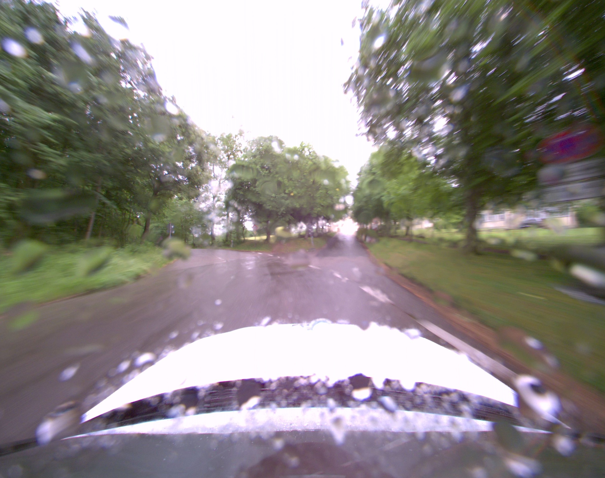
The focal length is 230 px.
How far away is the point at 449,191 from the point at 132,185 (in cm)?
2668

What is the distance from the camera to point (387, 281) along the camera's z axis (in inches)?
313

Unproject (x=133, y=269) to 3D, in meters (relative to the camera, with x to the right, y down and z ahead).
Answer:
(-7.93, 1.45, 10.37)

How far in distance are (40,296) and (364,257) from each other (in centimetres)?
1570

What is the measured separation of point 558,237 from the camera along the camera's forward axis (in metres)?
16.3

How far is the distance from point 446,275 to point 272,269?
7.44 meters

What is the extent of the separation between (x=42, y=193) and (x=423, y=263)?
19.3 meters

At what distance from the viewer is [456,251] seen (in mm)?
11063

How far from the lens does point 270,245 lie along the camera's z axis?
26.8 m

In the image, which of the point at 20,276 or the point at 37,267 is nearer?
the point at 20,276

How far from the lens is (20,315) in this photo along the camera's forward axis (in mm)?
5480

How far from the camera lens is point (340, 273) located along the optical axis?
9780 mm

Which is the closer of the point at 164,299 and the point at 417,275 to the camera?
the point at 164,299

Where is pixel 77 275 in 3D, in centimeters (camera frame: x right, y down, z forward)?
(-740, 122, 731)

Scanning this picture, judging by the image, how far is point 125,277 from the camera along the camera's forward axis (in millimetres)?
9298

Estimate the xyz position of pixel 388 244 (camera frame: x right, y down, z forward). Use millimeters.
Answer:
(7080, 599, 19591)

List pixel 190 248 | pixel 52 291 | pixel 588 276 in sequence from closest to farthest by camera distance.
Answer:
1. pixel 588 276
2. pixel 52 291
3. pixel 190 248

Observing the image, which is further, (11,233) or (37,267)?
(11,233)

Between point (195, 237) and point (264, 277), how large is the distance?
4804 cm

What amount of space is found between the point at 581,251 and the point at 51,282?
18.7 metres

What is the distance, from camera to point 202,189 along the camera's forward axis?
21.8 meters

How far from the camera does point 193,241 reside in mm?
50705

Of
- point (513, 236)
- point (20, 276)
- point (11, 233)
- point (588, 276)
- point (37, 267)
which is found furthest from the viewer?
point (513, 236)
